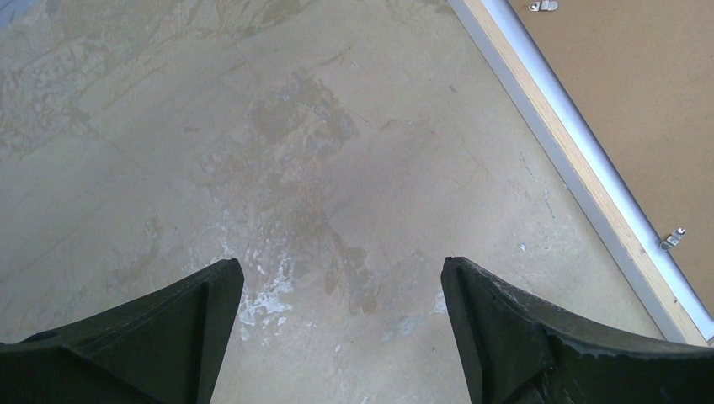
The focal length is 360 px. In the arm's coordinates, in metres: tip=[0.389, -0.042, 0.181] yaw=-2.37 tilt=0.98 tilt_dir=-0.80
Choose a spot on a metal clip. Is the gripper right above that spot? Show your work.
Metal clip: at (673, 239)
Spot straight below the gripper: (351, 262)
Gap right in the image ≈ 0.286 m
Gap up in the image ≈ 0.022 m
Image right, in the arm's axes = (cos(yaw), sin(yaw)) = (cos(-2.37), sin(-2.37)) = (-0.717, -0.697)
Image up, in the arm's axes = (-sin(yaw), cos(yaw)) = (0.697, -0.717)
Move = gap right × image right + gap up × image up = 0.286 × (-0.717, -0.697) + 0.022 × (0.697, -0.717) = (-0.190, -0.215) m
Goal = tip + move = (0.389, -0.042) + (-0.190, -0.215) = (0.199, -0.257) m
Distance to move = √((-0.190)² + (-0.215)²) = 0.287 m
Lined up (within 0.02 m)? 0.287 ≥ 0.02, so no
